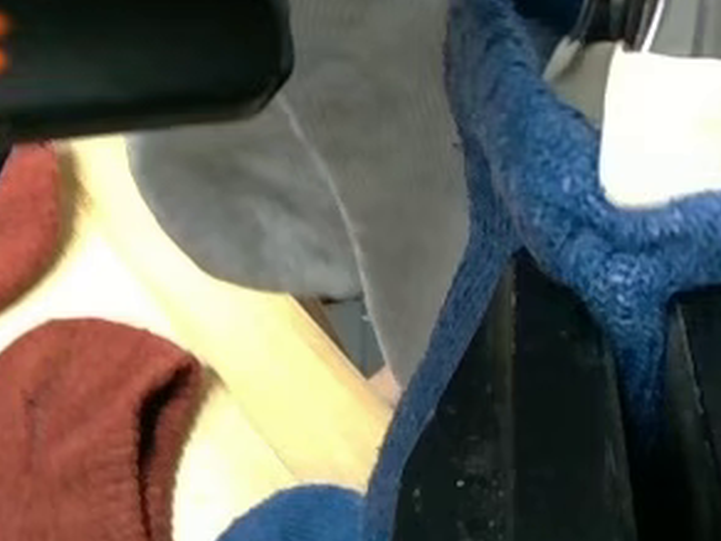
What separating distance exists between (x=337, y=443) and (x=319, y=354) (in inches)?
1.17

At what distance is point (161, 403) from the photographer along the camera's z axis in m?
0.312

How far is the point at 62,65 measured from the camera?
0.066 m

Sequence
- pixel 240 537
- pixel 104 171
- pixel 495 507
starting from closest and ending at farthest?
1. pixel 495 507
2. pixel 240 537
3. pixel 104 171

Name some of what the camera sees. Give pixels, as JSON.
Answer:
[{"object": "grey sock", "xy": [314, 156]}]

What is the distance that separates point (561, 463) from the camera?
0.061 m

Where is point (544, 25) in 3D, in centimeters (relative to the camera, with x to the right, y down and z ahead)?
(1.9, -2.5, 9.5)

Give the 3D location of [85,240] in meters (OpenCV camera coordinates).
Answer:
(-0.091, -0.011, 0.345)

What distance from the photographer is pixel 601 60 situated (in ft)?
0.256

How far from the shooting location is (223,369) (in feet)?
1.041

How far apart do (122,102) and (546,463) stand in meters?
0.036

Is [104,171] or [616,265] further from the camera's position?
[104,171]

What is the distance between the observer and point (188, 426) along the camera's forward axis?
1.024 feet

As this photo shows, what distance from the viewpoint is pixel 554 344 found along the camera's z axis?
0.222 feet

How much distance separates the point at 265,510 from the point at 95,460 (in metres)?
0.053

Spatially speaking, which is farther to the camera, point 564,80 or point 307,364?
point 307,364

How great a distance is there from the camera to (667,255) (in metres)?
0.069

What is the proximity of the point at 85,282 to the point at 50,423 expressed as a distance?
48 mm
